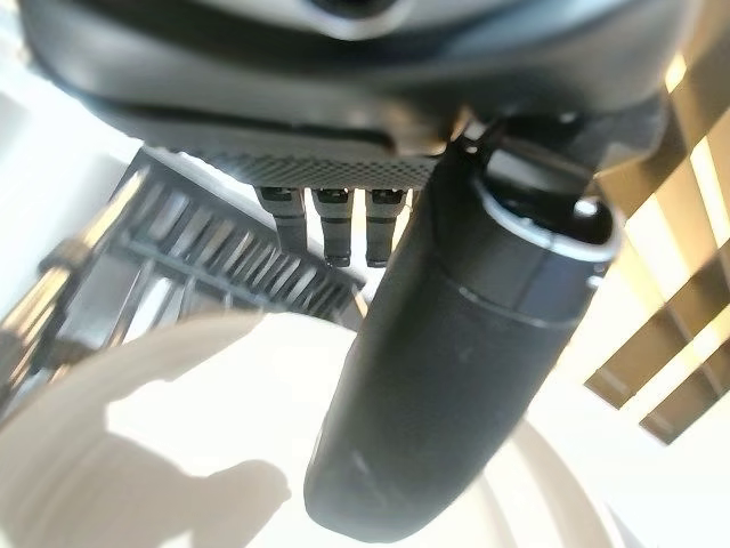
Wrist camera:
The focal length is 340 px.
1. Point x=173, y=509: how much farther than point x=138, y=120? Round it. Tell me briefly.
I'd say 0.09 m.
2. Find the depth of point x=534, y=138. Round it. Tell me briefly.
It's about 0.05 m away.
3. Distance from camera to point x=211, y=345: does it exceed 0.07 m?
yes
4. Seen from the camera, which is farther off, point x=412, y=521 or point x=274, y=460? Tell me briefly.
Point x=274, y=460 is the farther one.
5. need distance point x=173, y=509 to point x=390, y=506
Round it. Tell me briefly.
About 0.12 m, straight-line.
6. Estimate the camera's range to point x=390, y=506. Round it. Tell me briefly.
It's about 0.07 m away.
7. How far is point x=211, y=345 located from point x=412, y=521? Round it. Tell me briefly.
About 0.11 m.
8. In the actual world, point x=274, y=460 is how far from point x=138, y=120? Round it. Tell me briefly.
Approximately 0.14 m.
